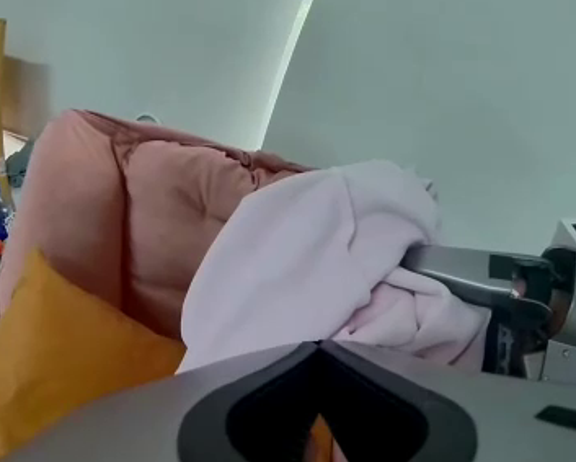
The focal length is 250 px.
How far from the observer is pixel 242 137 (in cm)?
63.0

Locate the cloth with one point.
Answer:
(310,253)

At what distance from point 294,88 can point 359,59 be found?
16.1 cm

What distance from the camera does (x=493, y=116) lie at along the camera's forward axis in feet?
1.490

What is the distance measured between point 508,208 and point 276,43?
774 mm

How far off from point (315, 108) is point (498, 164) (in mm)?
506

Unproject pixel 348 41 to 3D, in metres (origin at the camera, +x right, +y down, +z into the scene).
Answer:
(0.124, -0.413, 0.444)

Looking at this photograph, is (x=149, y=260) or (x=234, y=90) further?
(x=234, y=90)

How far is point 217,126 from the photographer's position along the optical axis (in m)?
0.627

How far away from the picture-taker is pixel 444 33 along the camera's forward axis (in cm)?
39.0

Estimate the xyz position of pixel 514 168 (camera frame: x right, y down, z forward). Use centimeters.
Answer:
(61.5, -17.1, 50.3)

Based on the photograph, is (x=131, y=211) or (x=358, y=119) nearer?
(x=131, y=211)

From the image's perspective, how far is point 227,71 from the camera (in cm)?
54.5

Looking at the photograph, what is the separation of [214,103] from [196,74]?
0.092 meters

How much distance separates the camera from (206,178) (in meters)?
0.335

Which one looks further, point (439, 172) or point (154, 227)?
point (439, 172)

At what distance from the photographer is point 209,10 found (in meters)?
0.470

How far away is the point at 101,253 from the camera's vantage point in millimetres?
297
